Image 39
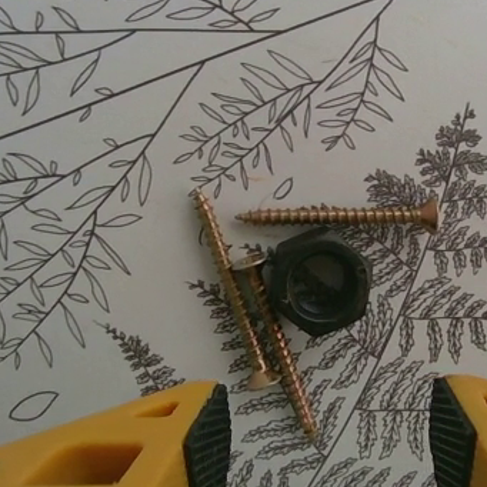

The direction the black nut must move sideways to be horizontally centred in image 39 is left.
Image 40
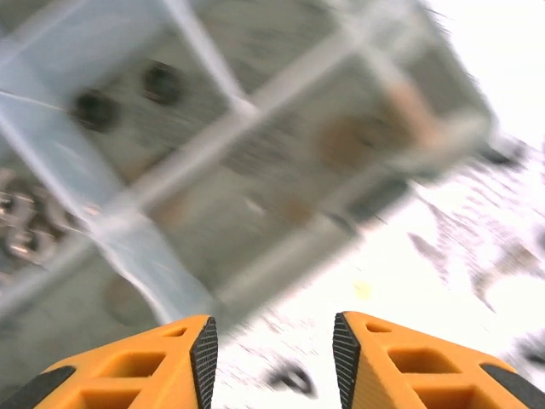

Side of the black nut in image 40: left.
